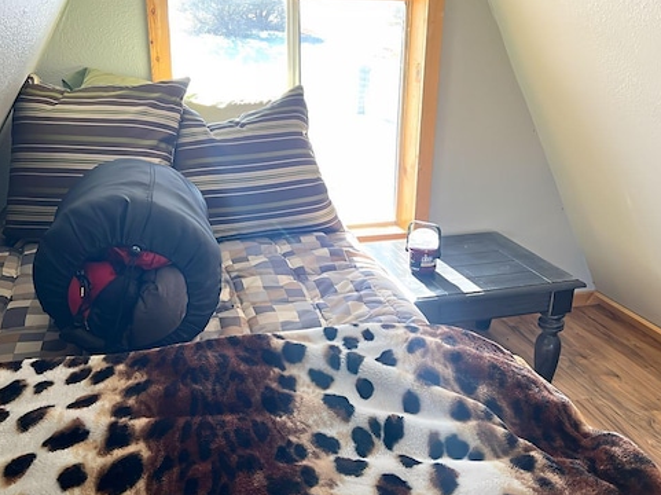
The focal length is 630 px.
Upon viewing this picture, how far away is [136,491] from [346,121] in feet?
6.81

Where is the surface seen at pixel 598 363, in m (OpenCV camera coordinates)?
(1.09, 0.47, 2.53)

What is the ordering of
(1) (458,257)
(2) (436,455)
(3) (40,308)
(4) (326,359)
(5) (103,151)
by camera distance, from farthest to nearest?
(1) (458,257), (5) (103,151), (3) (40,308), (4) (326,359), (2) (436,455)

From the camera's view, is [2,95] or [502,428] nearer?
[502,428]

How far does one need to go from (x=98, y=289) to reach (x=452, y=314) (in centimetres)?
114

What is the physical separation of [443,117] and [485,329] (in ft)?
3.07

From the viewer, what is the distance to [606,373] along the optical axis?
2466 mm

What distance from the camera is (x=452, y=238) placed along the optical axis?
8.53 feet

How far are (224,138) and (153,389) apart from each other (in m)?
1.15

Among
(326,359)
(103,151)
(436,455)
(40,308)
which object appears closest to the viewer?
(436,455)

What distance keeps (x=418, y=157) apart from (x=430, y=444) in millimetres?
1824

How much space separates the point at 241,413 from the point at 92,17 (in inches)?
69.3

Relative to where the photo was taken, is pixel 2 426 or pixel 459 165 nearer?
pixel 2 426

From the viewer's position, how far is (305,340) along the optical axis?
120 centimetres

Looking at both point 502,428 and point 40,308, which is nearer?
point 502,428

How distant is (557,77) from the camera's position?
232 cm

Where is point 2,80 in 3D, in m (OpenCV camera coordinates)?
(-0.79, -0.40, 1.54)

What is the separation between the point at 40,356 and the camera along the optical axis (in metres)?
1.32

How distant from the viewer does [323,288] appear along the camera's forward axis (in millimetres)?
1682

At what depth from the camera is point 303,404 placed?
1.04 m

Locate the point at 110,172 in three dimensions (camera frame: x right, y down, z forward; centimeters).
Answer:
(-50, -17, 146)

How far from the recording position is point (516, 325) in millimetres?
2866

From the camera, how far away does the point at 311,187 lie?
2.06m
